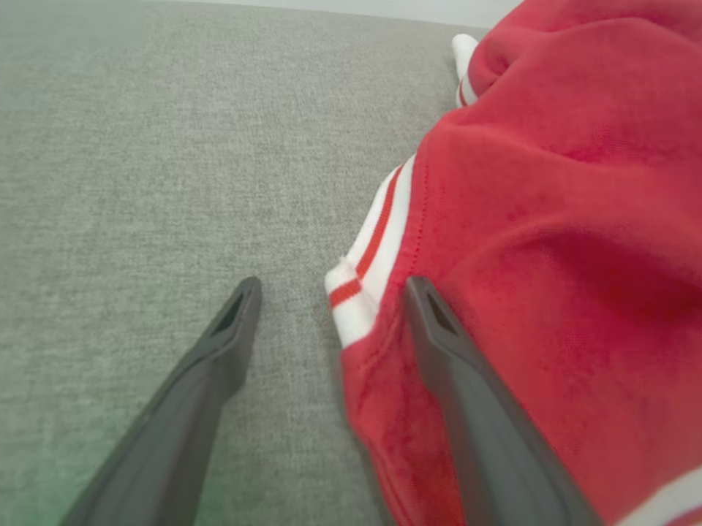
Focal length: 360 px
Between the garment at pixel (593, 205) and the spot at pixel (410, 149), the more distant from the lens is the spot at pixel (410, 149).
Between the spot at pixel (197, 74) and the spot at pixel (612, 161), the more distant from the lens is the spot at pixel (197, 74).
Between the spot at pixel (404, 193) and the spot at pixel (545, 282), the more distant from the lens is the spot at pixel (404, 193).
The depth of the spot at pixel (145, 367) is 8.4 cm.
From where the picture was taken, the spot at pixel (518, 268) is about 9.8 cm away.
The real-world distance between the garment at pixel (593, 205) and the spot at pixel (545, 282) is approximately 2.2 cm.
